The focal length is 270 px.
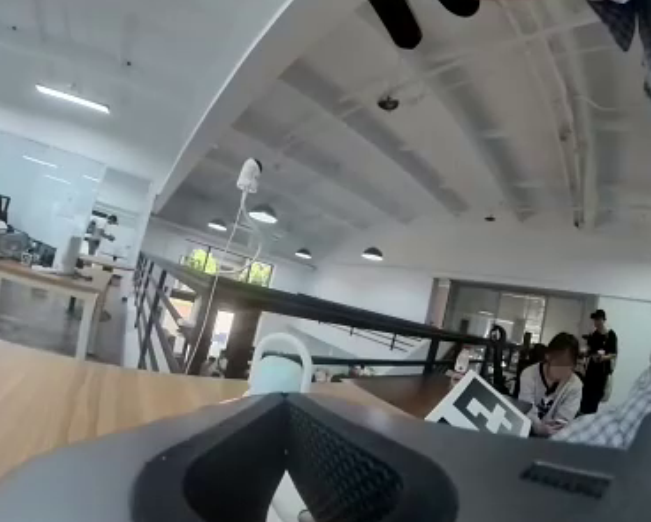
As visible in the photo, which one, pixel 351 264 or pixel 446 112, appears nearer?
pixel 446 112

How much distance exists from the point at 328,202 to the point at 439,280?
3264 millimetres

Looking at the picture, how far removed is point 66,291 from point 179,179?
2867 millimetres

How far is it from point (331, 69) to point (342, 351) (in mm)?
6151

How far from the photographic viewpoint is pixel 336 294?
6698 mm

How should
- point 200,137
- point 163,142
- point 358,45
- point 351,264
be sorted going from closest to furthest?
point 200,137 → point 358,45 → point 163,142 → point 351,264

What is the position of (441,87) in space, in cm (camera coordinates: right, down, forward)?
(135.4, -194.4, 265.8)

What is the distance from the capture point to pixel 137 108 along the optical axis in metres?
3.883

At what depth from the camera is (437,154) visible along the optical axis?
4.120m

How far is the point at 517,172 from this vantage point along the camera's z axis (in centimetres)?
384.5

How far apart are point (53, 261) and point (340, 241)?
620.3 cm

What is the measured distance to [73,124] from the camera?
3.120 m

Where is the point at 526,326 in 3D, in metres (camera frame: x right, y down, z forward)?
(4.777, 1.505, 5.594)

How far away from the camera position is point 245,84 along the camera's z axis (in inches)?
55.61

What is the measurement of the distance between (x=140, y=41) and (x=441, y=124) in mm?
4210

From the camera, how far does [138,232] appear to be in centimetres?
429.0

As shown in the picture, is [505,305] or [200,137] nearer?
[200,137]

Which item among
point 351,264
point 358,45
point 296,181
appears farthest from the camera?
point 351,264

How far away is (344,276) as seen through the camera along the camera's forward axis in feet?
22.157

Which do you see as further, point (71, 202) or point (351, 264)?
point (351, 264)

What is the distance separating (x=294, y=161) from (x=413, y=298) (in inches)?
155.20

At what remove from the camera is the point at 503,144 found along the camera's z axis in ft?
10.898

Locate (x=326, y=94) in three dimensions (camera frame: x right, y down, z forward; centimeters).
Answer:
(6.1, -226.8, 331.9)
